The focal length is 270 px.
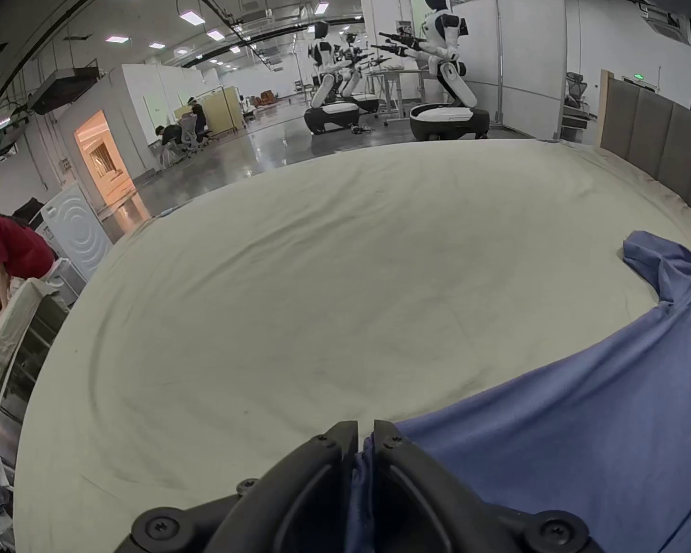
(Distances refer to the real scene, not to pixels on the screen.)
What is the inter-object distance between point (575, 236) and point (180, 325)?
1.934 feet

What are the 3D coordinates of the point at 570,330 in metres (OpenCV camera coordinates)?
(0.227, 0.047, 0.202)

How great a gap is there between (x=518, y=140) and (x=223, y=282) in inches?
39.45

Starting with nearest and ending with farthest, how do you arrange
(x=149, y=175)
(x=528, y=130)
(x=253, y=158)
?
(x=528, y=130)
(x=253, y=158)
(x=149, y=175)

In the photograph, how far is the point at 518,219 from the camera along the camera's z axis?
0.357 meters

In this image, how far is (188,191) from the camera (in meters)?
2.957

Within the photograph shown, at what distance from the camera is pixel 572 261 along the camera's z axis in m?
0.271

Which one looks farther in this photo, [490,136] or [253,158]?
[253,158]

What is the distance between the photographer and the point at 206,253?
441mm

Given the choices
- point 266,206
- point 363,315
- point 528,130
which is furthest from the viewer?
point 528,130

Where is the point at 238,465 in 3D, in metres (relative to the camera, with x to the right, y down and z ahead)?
(-0.092, 0.151, 0.170)

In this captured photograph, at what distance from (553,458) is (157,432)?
0.353m

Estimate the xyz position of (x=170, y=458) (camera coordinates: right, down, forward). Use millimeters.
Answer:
(-173, 165, 178)

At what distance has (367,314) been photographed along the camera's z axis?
26.8cm

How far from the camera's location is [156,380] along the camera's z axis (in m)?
0.250

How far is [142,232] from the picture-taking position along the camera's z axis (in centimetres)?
67.8

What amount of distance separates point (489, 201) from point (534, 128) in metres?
2.887

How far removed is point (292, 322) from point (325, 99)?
3876 millimetres

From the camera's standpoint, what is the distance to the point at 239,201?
0.602 meters

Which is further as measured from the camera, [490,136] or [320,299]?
[490,136]

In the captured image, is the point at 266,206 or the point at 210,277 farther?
the point at 266,206

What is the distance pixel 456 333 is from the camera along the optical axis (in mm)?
231

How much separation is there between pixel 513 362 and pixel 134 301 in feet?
1.871
